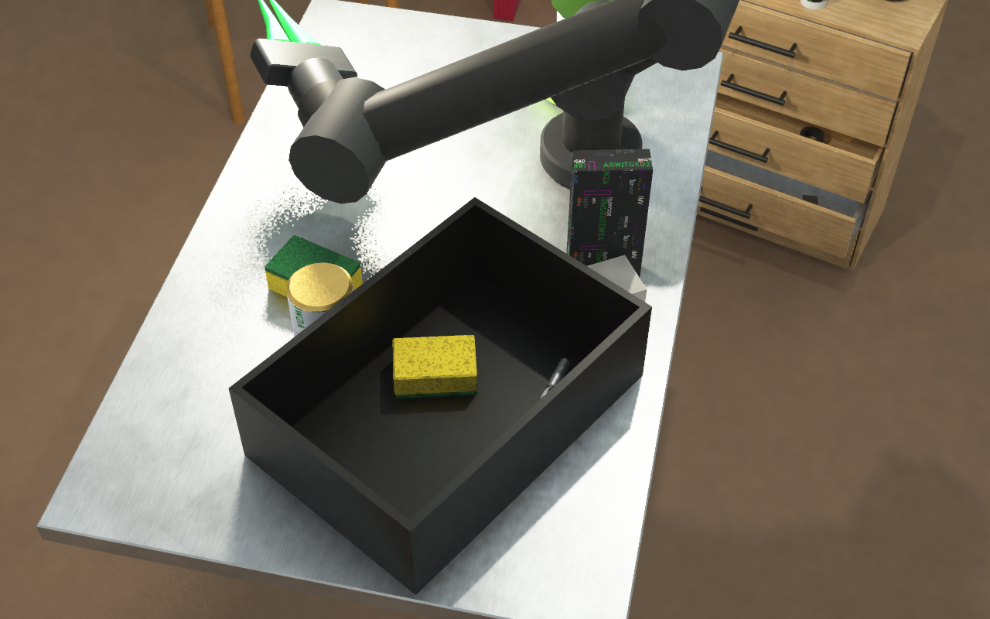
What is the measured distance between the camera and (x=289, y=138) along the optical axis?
1805 mm

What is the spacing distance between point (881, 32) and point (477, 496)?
142.8 cm

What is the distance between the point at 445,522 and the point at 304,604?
102.3 centimetres

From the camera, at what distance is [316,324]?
1.424 m

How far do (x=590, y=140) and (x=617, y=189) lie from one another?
0.213 metres

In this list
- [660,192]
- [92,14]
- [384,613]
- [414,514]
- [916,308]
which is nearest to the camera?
[414,514]

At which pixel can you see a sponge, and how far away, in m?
[435, 367], 1.488 m

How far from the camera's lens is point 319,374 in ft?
4.834

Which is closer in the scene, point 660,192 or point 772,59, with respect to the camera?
point 660,192

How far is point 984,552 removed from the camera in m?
2.317

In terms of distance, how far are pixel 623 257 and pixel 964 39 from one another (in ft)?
6.806

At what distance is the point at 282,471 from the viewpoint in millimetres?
1402

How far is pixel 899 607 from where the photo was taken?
2246mm

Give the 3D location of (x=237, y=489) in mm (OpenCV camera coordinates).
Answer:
(-278, 194, 1428)

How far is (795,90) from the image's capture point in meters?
2.513

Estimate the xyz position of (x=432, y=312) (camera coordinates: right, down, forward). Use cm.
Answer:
(-7.5, 0.4, 159.1)

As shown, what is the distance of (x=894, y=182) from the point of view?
2942mm

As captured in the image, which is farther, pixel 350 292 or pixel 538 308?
pixel 538 308
